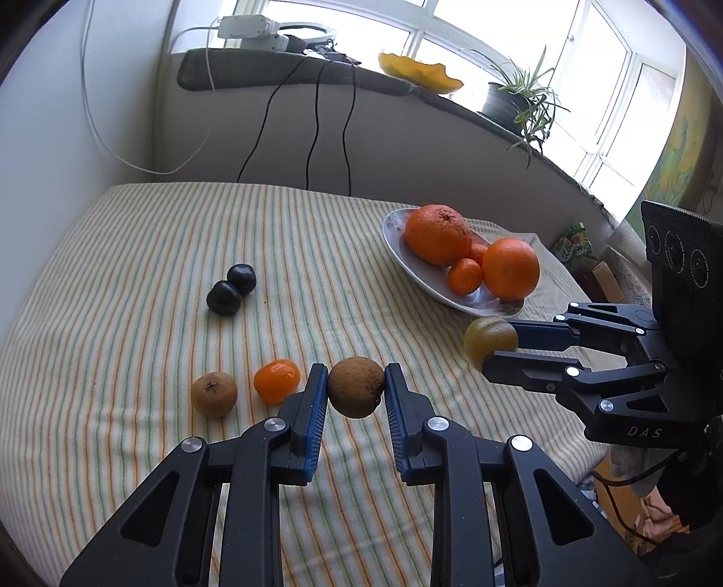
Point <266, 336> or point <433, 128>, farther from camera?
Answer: Point <433, 128>
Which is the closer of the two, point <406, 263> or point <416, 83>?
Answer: Point <406, 263>
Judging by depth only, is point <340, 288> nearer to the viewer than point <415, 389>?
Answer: No
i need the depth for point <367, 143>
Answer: 47.5 cm
